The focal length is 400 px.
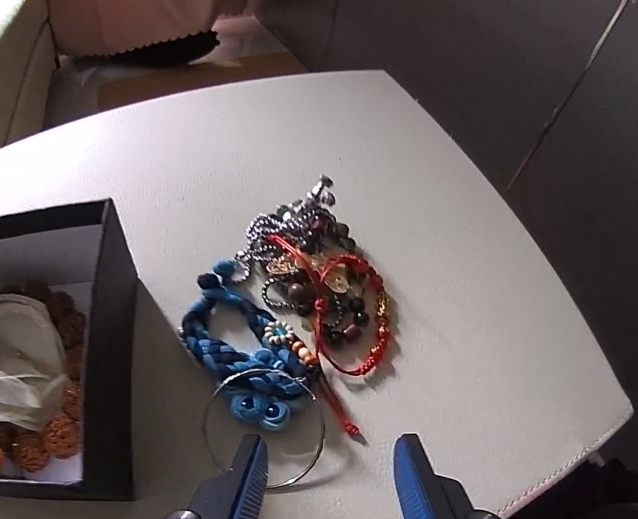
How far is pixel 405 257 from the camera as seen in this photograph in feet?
0.741

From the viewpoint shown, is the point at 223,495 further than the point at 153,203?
No

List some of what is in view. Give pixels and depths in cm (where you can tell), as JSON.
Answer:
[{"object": "thin metal ring", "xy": [320, 416]}, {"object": "white table", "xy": [488, 293], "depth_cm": 21.9}, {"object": "black box", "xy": [112, 345], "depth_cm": 14.0}, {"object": "red cord bracelet", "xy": [364, 313]}, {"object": "cream pouch", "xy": [8, 358], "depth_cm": 14.3}, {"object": "blue braided bracelet", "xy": [235, 339]}]

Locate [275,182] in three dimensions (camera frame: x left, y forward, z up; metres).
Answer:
(0.027, 0.248, 0.049)

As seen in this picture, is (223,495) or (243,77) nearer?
(223,495)

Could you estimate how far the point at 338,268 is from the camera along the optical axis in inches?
7.82

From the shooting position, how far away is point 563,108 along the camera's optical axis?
50.8 cm

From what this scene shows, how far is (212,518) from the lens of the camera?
7.0 centimetres

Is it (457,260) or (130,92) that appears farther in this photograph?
(130,92)

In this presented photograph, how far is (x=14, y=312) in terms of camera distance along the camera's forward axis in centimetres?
14.9

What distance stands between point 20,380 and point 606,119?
0.675m

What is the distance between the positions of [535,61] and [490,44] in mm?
103

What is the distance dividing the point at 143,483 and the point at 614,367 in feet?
2.179

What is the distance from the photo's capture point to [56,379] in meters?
0.142

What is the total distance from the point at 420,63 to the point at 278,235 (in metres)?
0.743

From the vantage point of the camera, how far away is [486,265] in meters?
0.232

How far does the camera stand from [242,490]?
8.2cm

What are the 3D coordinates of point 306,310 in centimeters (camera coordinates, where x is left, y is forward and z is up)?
(0.6, 19.1, -2.5)
